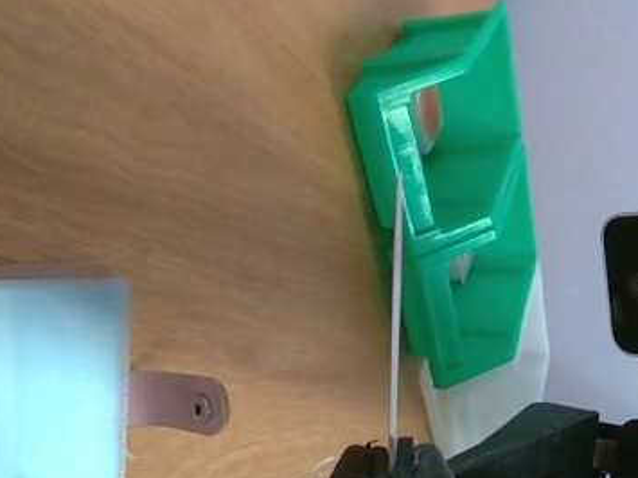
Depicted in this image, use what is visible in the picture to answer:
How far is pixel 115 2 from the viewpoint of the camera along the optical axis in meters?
0.270

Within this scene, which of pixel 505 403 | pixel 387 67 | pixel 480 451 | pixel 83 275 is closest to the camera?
pixel 480 451

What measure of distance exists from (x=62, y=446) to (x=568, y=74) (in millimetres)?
760

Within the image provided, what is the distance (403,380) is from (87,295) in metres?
0.339

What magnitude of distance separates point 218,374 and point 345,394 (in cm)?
14.0

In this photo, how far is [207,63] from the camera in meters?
0.320

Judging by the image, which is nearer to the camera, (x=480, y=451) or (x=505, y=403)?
(x=480, y=451)

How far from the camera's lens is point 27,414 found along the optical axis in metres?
0.219

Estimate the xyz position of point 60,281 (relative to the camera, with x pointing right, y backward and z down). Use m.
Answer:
(-0.083, -0.235, 0.014)

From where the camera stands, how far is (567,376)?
2.456 feet

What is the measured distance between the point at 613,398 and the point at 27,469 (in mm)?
653

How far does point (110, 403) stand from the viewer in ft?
0.799

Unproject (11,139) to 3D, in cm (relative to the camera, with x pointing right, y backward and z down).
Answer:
(-9.5, -22.9, -3.1)

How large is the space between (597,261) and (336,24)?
1.534ft

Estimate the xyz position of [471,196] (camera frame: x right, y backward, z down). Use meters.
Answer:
(0.110, -0.496, -0.030)

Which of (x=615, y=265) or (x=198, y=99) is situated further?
(x=198, y=99)

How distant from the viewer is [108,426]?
24.2cm

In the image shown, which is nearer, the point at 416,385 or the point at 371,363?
the point at 371,363

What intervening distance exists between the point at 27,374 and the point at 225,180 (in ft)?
0.455

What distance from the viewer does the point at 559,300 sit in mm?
769

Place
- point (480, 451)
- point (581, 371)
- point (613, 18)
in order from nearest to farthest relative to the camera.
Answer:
point (480, 451)
point (581, 371)
point (613, 18)

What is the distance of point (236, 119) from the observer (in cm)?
34.0

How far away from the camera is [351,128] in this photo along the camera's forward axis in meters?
0.458
